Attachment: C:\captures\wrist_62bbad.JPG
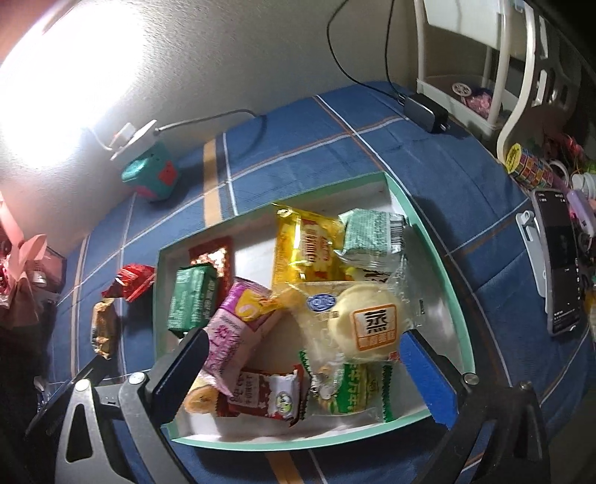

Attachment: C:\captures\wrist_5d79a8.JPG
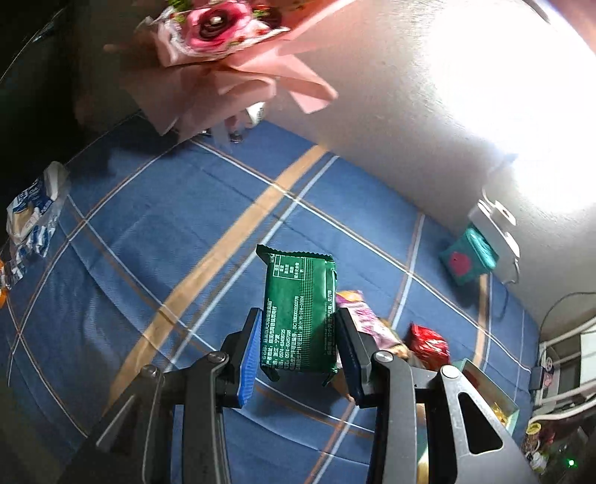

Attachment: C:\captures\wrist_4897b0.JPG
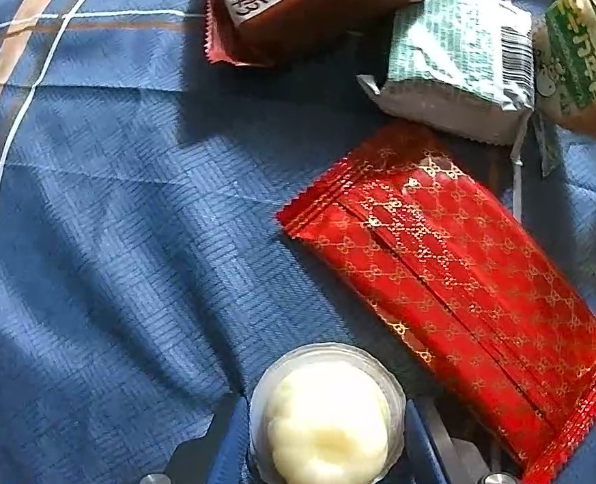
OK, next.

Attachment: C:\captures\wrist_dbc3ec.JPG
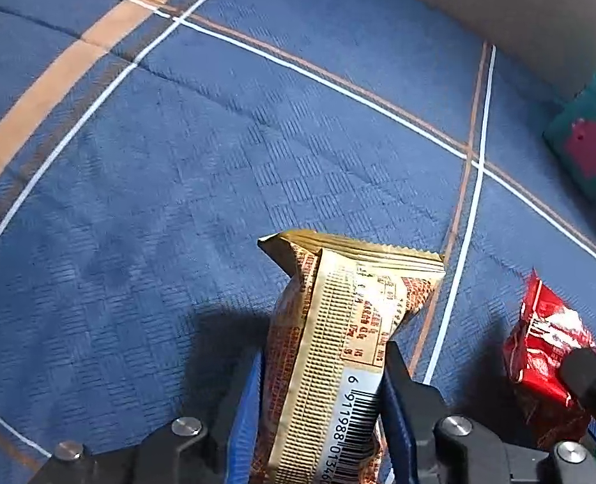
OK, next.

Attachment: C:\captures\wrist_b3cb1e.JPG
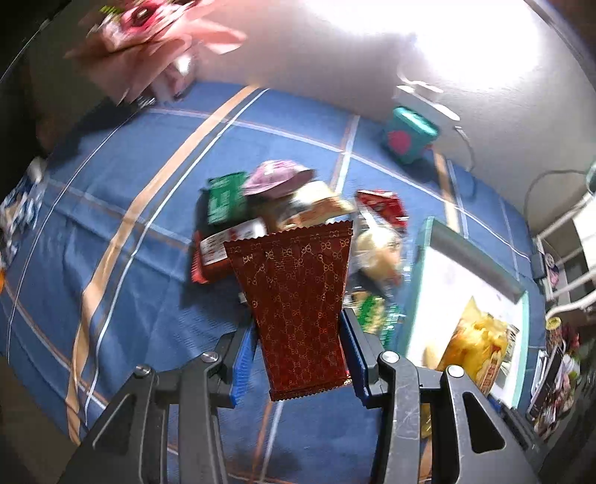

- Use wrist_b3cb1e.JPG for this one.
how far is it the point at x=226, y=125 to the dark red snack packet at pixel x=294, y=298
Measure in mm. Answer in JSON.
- {"answer_mm": 351}
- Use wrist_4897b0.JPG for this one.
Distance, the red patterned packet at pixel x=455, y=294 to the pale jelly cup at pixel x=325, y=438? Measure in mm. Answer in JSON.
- {"answer_mm": 60}
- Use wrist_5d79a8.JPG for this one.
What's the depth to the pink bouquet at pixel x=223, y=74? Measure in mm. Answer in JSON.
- {"answer_mm": 173}
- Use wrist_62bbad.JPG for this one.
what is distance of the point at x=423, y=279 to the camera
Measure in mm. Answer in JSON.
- {"answer_mm": 192}
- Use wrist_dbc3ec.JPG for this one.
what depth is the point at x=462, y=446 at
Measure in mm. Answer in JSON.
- {"answer_mm": 67}
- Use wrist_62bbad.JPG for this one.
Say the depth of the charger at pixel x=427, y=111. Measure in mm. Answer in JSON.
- {"answer_mm": 253}
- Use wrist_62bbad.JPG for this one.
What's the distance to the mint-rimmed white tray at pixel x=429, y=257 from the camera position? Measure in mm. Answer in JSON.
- {"answer_mm": 187}
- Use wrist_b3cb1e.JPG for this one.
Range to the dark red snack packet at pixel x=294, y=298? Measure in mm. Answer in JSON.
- {"answer_mm": 104}
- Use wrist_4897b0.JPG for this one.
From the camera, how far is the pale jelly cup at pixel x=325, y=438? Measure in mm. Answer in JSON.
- {"answer_mm": 93}
